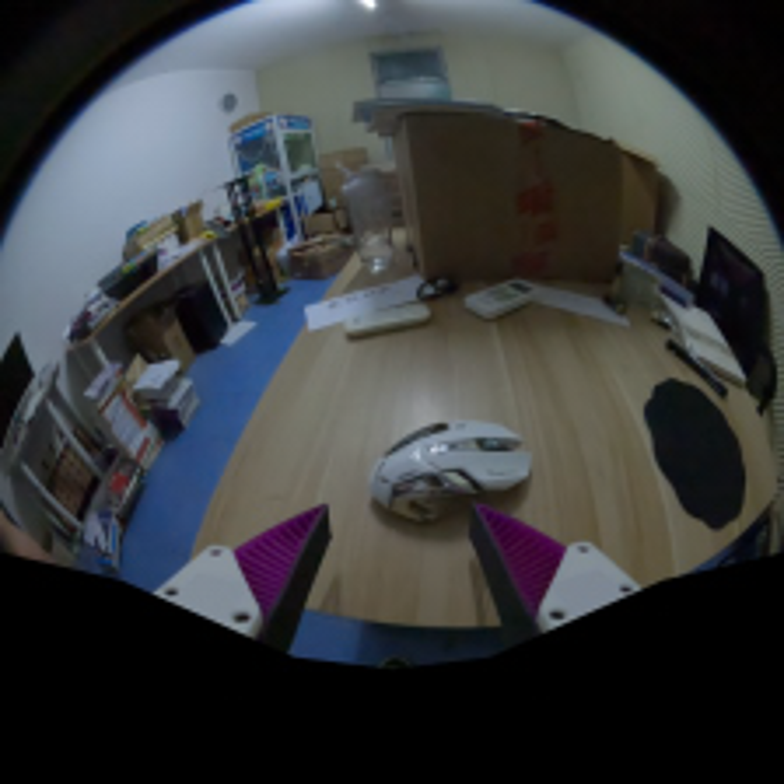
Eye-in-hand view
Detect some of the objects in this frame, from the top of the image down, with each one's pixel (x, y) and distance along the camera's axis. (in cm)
large cardboard box: [330, 166]; 255.9 cm
large cardboard box: [390, 176]; 76.7 cm
large cardboard box: [484, 194]; 39.6 cm
clear plastic bottle: [369, 201]; 48.7 cm
large cardboard box: [190, 222]; 168.4 cm
large cardboard box: [316, 225]; 283.0 cm
large cardboard box: [309, 260]; 249.0 cm
white calculator: [509, 295]; 42.2 cm
white paper sheet: [589, 306]; 41.8 cm
white paper sheet: [327, 313]; 48.6 cm
white remote control: [379, 320]; 41.9 cm
large cardboard box: [155, 334]; 150.3 cm
white computer mouse: [435, 463]; 21.0 cm

